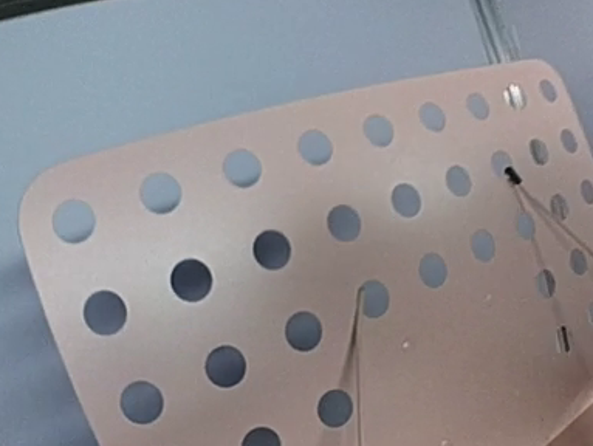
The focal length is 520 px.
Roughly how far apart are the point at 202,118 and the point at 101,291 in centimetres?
38.9

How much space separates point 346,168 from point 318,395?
12.0 cm

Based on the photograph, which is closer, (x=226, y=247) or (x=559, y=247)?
(x=226, y=247)

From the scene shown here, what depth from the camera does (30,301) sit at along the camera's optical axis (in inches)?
19.17

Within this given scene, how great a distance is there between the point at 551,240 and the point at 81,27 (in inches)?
19.95

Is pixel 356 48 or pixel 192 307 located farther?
pixel 356 48

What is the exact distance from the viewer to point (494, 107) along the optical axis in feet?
1.107

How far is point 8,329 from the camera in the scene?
474 millimetres

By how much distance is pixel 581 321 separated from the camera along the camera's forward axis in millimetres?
333

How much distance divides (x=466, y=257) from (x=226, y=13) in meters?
0.450

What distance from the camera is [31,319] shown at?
48.6cm

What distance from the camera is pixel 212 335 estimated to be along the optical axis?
233mm

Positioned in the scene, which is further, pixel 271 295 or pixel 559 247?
pixel 559 247

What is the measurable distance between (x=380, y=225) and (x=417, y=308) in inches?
1.99

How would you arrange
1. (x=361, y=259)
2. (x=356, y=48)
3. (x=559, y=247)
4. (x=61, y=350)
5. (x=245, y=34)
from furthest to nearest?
(x=356, y=48) > (x=245, y=34) > (x=559, y=247) > (x=361, y=259) > (x=61, y=350)

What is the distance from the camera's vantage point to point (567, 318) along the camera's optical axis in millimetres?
326

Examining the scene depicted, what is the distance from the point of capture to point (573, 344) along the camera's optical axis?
0.325m

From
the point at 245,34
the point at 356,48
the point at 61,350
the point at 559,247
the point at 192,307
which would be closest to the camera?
the point at 61,350

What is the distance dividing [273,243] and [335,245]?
33 millimetres

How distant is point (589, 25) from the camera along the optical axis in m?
0.696

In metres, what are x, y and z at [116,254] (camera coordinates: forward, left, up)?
(0.224, 0.080, -0.014)

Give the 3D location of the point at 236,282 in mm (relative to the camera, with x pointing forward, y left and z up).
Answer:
(242, 28, -28)

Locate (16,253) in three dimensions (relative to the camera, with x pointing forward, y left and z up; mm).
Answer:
(481, 286, -29)
